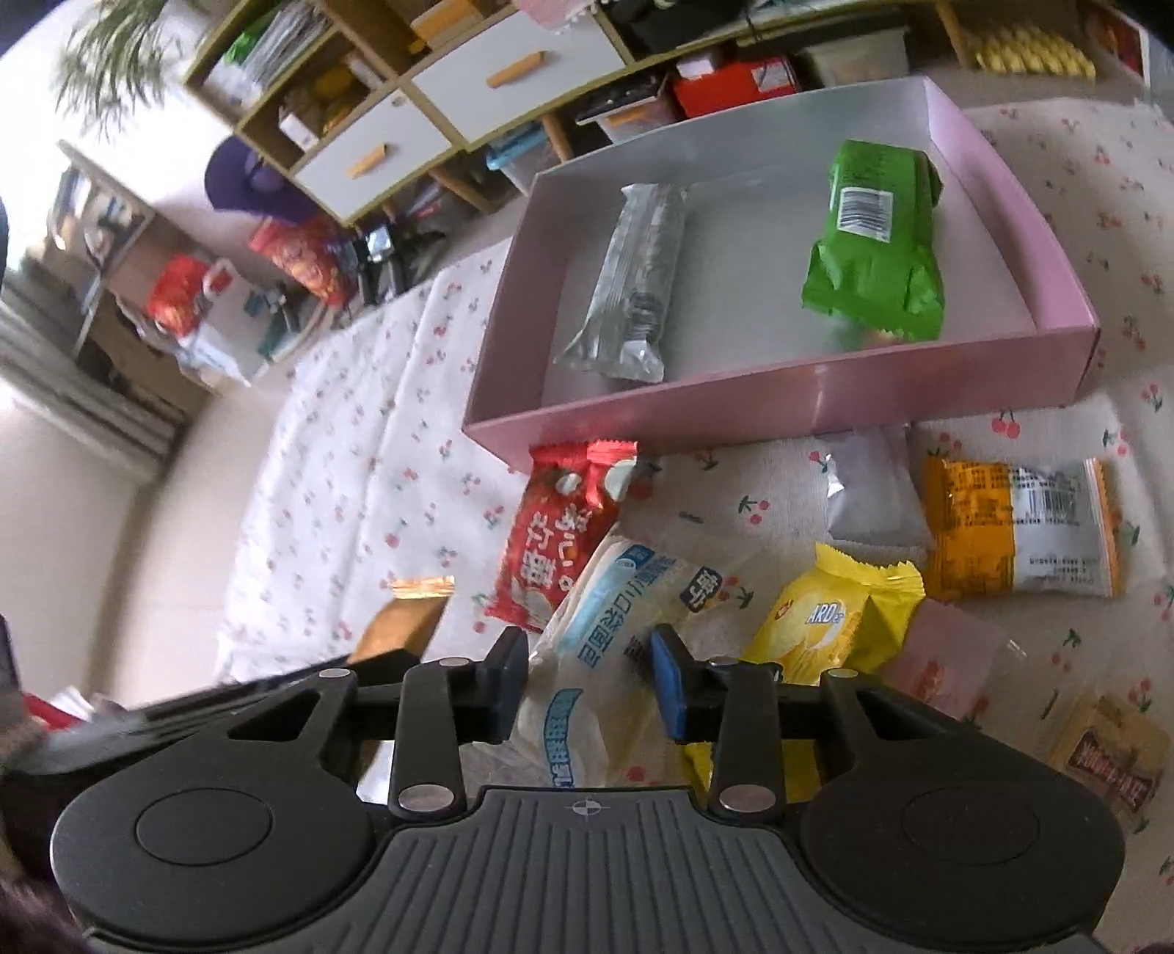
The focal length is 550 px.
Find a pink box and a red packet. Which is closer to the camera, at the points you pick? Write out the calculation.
Pink box: pixel (771, 396), depth ≈ 17.6 cm
Red packet: pixel (557, 543), depth ≈ 20.4 cm
Depths: 17.6 < 20.4
Answer: pink box
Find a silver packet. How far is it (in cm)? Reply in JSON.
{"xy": [638, 287], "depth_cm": 23.2}
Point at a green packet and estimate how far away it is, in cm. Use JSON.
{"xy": [872, 243], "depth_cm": 16.2}
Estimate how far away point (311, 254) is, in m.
1.20
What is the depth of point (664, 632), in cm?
11.8
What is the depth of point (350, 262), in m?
1.16
